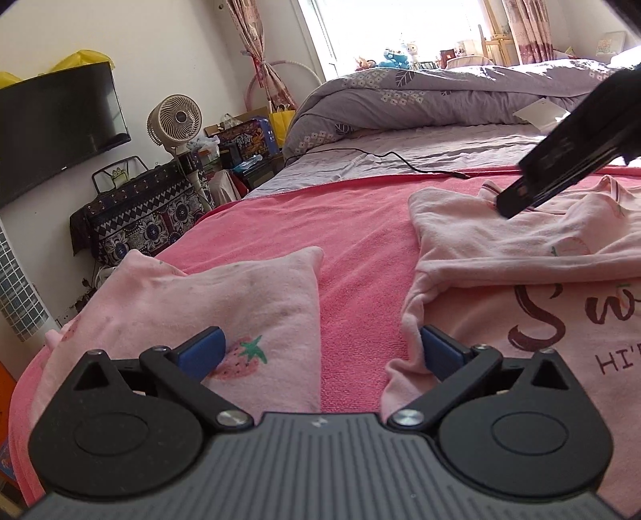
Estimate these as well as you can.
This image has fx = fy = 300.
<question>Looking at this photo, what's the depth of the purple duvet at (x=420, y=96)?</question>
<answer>roughly 80.2 centimeters</answer>
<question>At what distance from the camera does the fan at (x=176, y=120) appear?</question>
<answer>roughly 118.2 centimeters</answer>
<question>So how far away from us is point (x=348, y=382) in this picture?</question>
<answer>roughly 13.9 centimeters</answer>
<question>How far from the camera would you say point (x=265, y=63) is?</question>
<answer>roughly 207.3 centimeters</answer>
